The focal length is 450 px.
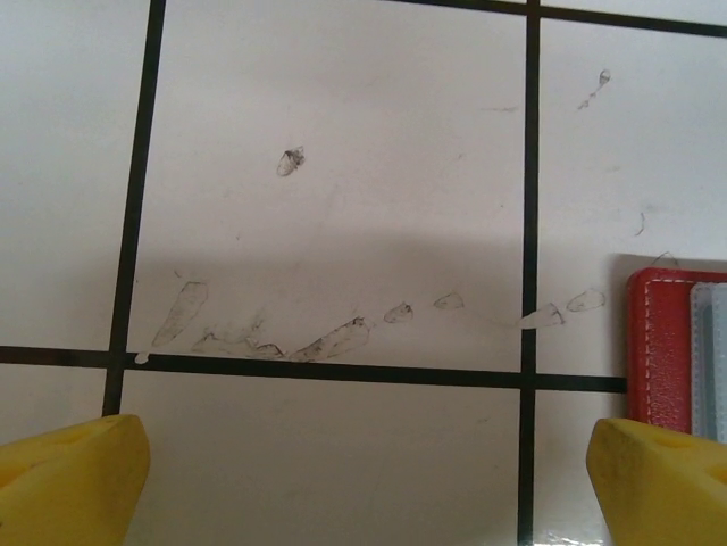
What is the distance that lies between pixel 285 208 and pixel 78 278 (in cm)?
5.2

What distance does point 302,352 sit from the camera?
10.8cm

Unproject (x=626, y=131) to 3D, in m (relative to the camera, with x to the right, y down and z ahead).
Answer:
(0.072, -0.039, 0.121)

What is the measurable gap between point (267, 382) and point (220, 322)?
1.8 cm

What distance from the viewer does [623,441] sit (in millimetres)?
82

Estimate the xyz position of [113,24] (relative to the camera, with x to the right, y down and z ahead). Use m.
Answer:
(-0.063, -0.064, 0.113)

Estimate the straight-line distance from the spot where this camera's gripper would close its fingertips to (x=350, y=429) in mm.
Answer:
14

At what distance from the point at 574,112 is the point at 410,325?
2.87 inches

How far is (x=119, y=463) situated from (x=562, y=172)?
0.401 feet

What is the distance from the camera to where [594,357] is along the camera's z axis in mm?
114

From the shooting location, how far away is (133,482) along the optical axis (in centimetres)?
9.1

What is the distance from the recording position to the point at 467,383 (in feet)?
0.363

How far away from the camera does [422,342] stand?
0.363 feet

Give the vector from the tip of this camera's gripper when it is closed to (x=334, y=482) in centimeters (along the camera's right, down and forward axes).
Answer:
(-0.8, 1.5, 1.2)

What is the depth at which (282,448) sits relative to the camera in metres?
0.106

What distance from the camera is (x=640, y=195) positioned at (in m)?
0.119

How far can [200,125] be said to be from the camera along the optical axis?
112mm

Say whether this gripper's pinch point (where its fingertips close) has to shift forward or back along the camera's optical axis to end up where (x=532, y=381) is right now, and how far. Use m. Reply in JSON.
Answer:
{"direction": "forward", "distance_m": 0.018}

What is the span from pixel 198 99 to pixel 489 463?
116 millimetres

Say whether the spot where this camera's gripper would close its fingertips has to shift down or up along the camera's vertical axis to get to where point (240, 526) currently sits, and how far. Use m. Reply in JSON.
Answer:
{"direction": "down", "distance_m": 0.024}

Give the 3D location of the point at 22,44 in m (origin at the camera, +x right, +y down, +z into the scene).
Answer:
(-0.084, -0.057, 0.111)

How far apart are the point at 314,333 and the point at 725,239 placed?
0.112m
